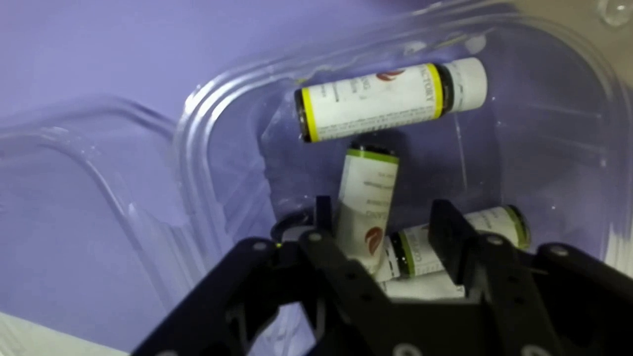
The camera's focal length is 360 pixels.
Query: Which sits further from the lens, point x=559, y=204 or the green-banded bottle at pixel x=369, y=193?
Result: point x=559, y=204
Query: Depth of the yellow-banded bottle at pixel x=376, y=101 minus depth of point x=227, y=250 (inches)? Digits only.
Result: -2
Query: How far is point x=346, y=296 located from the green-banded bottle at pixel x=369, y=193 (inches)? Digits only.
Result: 3
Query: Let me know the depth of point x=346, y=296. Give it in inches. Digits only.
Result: 3
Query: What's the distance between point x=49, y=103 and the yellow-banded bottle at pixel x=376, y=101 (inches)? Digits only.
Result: 6
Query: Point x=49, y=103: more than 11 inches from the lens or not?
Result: No.
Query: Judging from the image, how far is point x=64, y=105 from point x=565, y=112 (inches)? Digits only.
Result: 9
